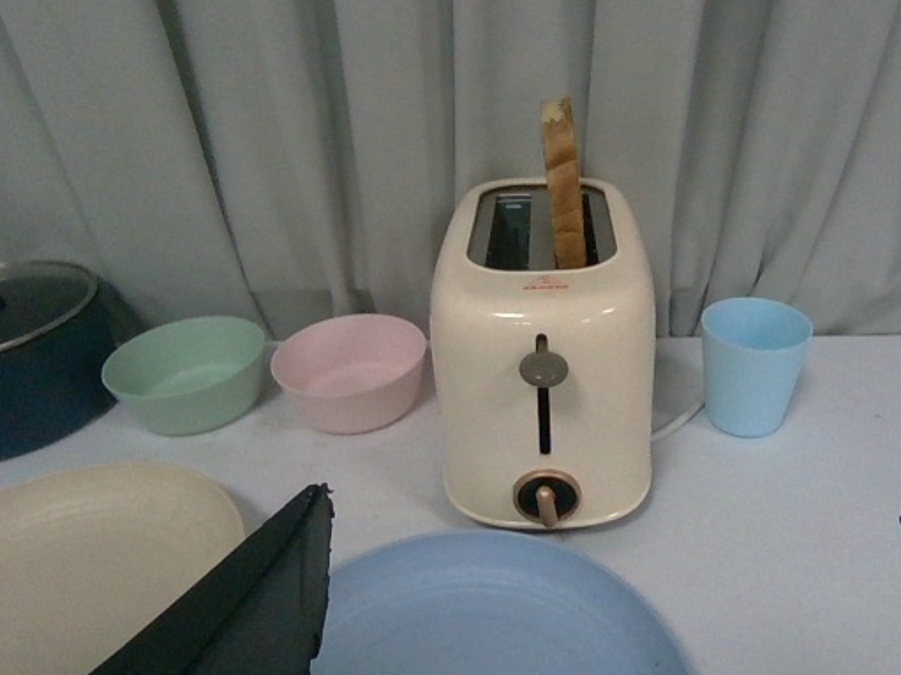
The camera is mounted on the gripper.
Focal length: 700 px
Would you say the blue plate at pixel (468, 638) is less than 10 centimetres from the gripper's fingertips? No.
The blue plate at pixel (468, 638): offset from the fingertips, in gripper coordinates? Left 4.2 centimetres / down 25.1 centimetres / forward 15.9 centimetres.
